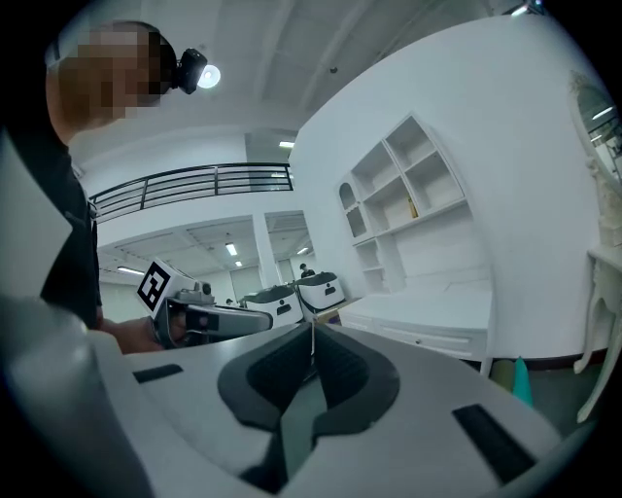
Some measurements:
Which sits further from the lens, the spot at pixel (283, 134) or the spot at pixel (305, 290)? Return JSON.
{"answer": "spot at pixel (283, 134)"}

Which sits further from the lens, the spot at pixel (259, 172) or the spot at pixel (229, 247)? Return JSON.
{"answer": "spot at pixel (229, 247)"}

Which sits further from the lens, the spot at pixel (223, 182) or the spot at pixel (293, 175)? Return JSON.
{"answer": "spot at pixel (293, 175)"}

